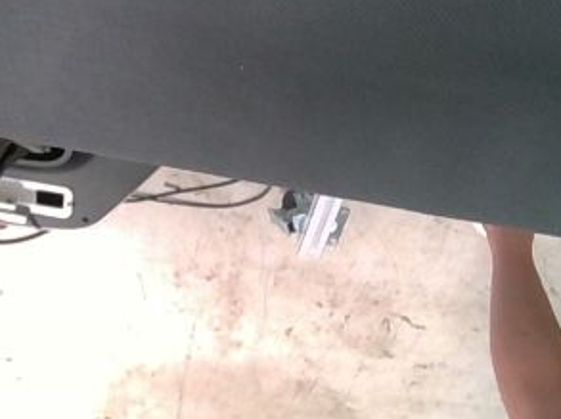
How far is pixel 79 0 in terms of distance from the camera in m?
0.172

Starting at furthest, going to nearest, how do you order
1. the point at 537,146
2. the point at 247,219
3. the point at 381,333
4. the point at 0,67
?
the point at 381,333
the point at 247,219
the point at 537,146
the point at 0,67

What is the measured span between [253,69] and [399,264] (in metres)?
1.264

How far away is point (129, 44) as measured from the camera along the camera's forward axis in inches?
7.14

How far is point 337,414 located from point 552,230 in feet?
5.311

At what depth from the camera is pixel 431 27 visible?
0.599 ft

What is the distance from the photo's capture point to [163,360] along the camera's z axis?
1607 millimetres

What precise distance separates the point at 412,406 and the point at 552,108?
164.5 centimetres

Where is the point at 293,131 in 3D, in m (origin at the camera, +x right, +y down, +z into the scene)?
(0.003, -0.022, 0.203)

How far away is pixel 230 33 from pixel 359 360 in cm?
151.0

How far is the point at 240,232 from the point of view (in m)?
1.353

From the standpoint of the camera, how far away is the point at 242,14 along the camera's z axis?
17.7 centimetres

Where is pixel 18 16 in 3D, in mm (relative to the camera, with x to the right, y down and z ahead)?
(-65, -48, 173)

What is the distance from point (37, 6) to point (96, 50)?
1.9cm

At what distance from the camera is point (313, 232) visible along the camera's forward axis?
1281mm

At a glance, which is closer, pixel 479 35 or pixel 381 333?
pixel 479 35

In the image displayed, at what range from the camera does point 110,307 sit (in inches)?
58.04

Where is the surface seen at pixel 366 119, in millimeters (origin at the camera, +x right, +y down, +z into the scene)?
(22, -24, 202)

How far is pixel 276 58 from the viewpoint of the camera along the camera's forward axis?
0.187 m

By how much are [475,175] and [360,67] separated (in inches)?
1.98

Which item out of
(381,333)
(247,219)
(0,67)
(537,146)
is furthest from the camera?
(381,333)

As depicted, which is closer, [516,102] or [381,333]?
[516,102]
